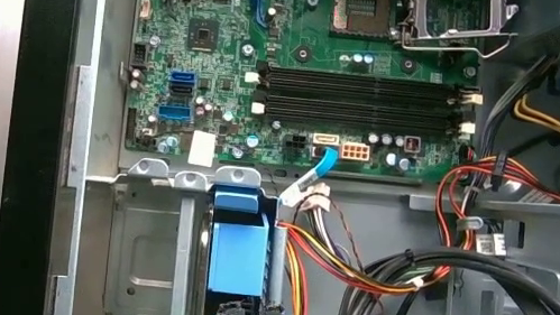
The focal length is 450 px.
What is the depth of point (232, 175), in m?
0.170
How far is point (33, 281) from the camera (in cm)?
15.3
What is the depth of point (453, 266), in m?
0.255
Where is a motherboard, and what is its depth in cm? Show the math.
Position in the image: (293, 39)
Opposite edges: (137, 12), (483, 38)
Apparent size = sqrt((483 - 137)^2 + (38 - 12)^2) = 347 px
Physical size: about 23.9 cm
Depth = focal length * physical size / apparent size = 450 * 23.9 / 347 = 31.0 cm
